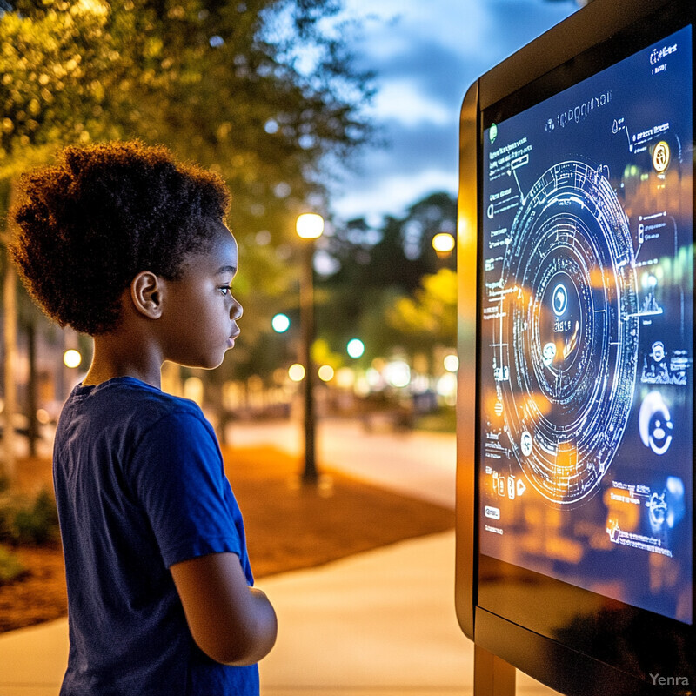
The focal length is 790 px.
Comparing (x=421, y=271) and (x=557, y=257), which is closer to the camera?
(x=557, y=257)

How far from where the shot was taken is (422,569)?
24.3ft

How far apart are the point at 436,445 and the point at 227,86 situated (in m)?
16.3

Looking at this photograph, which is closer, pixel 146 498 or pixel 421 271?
pixel 146 498

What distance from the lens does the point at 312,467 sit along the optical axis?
43.8 ft

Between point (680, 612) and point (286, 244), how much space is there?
48.7ft

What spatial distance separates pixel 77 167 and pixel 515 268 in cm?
136

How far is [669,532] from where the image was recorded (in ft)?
5.73

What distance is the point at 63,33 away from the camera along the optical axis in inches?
195

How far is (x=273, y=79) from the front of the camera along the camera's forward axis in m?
7.74

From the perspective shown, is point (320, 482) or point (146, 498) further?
point (320, 482)

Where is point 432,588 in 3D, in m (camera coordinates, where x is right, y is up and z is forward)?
(0.71, -2.01, 6.58)

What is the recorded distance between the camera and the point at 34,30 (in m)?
4.76

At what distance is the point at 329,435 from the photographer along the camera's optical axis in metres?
26.5

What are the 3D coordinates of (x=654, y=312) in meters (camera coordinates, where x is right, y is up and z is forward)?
(0.70, 0.08, 1.80)

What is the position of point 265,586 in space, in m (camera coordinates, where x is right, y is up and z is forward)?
(-0.71, -2.06, 6.79)

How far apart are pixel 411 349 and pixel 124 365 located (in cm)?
4018

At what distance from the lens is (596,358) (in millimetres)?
2035

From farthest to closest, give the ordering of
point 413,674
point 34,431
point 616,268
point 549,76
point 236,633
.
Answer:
point 34,431
point 413,674
point 549,76
point 616,268
point 236,633

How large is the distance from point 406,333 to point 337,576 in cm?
3287

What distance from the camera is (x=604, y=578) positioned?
197 cm

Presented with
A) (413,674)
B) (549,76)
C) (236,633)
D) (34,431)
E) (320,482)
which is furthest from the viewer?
(34,431)

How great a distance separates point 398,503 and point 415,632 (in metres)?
6.18
